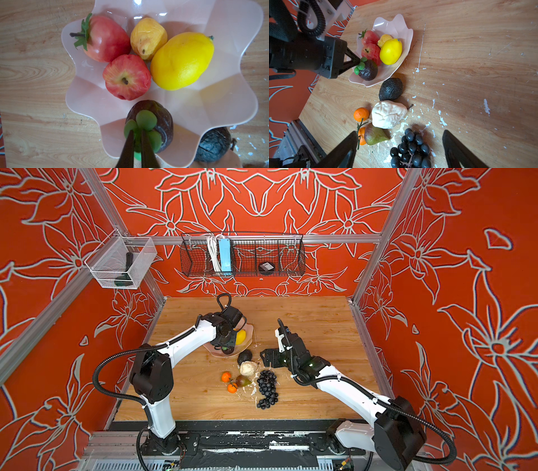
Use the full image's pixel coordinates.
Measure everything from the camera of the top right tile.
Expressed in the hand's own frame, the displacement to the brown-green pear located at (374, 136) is 0.065 m to the left, 0.130 m down and 0.091 m forward.
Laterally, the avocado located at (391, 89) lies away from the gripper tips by 0.027 m to the left.
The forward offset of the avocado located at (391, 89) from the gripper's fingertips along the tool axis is 0.149 m.
